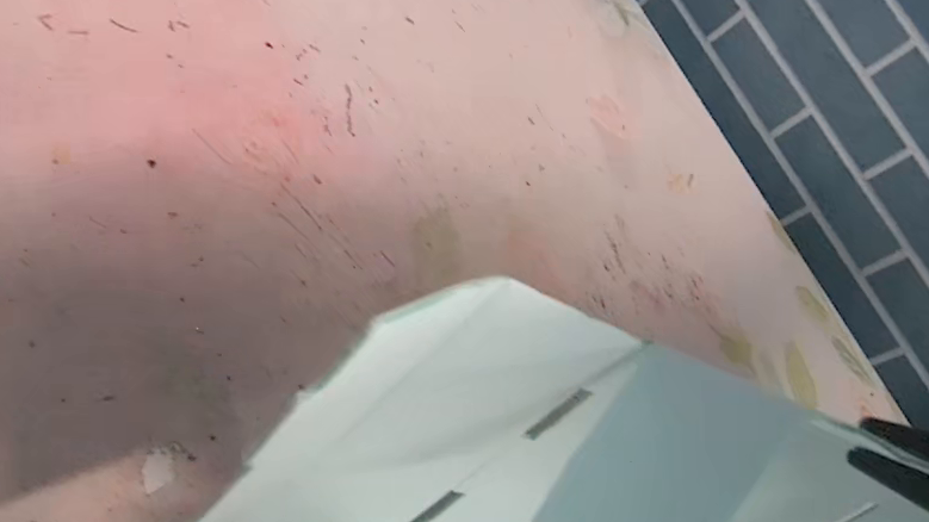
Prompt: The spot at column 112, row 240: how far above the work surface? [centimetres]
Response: roughly 0.0 centimetres

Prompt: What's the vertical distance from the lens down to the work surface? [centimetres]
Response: roughly 23.6 centimetres

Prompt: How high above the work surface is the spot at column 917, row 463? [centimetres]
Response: roughly 15.7 centimetres

